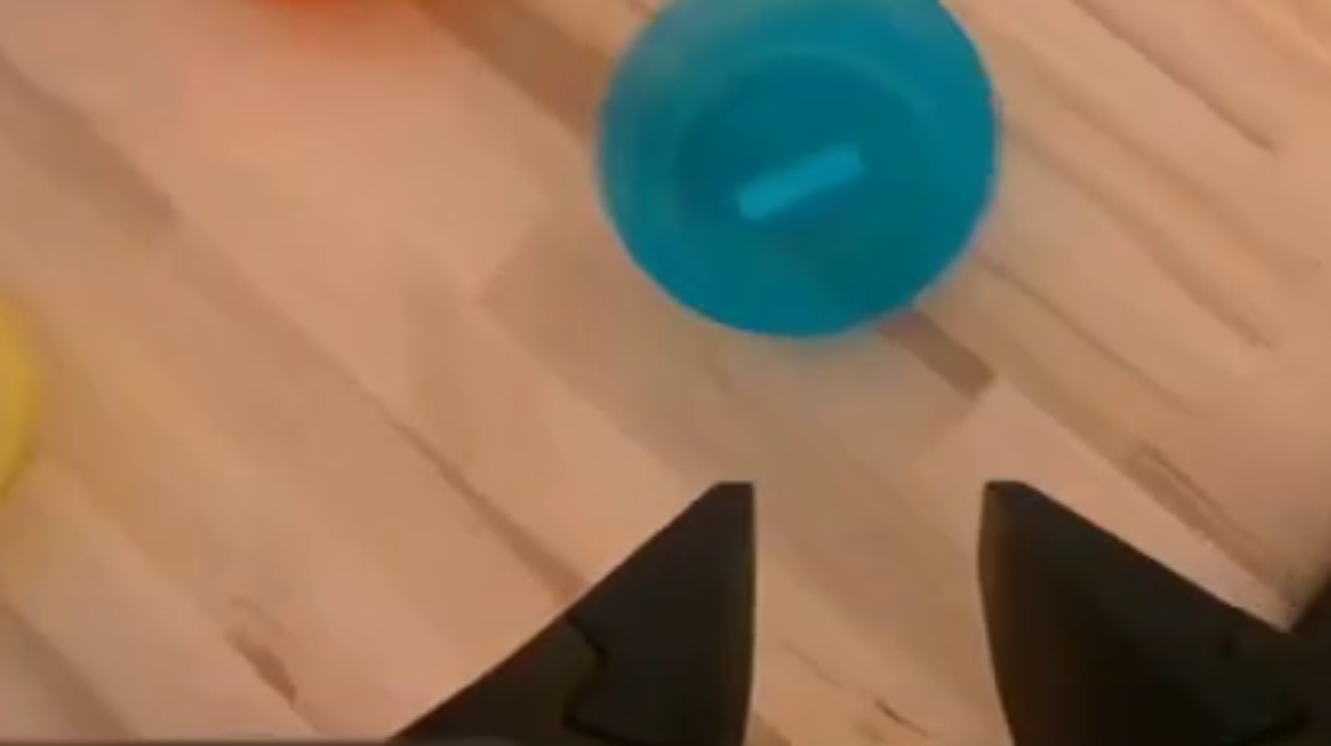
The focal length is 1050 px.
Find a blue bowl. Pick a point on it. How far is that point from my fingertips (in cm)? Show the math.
Where the fingertips would meet: at (886, 521), depth ≈ 10.9 cm
Blue bowl: at (799, 137), depth ≈ 34.6 cm
Forward = object depth − fingertip depth = 34.6 − 10.9 = 23.7 cm
Right of the fingertips ≈ -0.5 cm
Down from the fingertips ≈ -8.6 cm
Straight-line distance = √(forward² + right² + down²) = √(23.7² + (-0.5)² + (-8.6)²) = 25.2 cm
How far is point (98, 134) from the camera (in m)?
0.377
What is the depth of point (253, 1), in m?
0.381
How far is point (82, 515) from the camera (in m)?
0.355
